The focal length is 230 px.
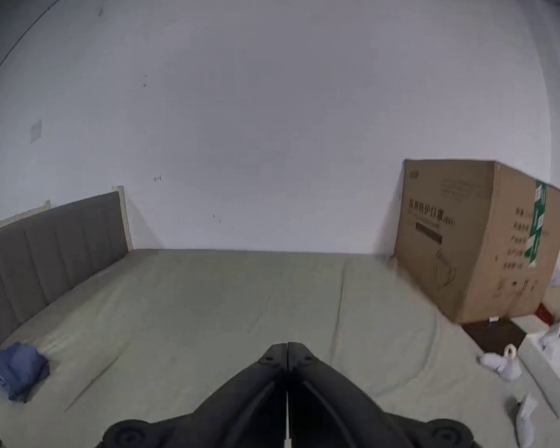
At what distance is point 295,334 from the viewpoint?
524mm

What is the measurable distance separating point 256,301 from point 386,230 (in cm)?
76.3

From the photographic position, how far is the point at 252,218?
3.642ft

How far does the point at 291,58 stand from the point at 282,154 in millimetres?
486

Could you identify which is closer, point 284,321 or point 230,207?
point 284,321

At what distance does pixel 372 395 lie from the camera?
328 mm

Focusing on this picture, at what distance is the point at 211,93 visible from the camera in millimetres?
976

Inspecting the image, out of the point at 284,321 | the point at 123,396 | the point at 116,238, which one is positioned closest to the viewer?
the point at 123,396

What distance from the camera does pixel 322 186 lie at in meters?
1.048

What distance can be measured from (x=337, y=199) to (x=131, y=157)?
1135mm

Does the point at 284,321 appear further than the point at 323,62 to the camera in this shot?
No

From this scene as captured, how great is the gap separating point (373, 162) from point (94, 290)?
1345 mm

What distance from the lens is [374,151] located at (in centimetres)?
98.5

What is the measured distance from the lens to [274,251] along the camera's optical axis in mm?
1119

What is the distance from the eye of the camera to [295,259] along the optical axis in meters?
1.011

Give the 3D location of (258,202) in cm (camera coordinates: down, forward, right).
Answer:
(-10.7, 109.0, -10.4)

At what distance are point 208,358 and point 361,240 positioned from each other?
2.960 ft

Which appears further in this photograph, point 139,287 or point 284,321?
point 139,287

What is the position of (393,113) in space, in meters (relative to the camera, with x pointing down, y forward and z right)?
(-0.546, 0.924, 0.534)

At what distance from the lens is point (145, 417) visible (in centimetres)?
26.1

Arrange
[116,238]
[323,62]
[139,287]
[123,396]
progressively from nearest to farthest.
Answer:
[123,396], [139,287], [323,62], [116,238]

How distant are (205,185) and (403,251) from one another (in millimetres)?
1017

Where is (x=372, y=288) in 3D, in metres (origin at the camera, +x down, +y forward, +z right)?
(0.226, 0.746, 0.333)
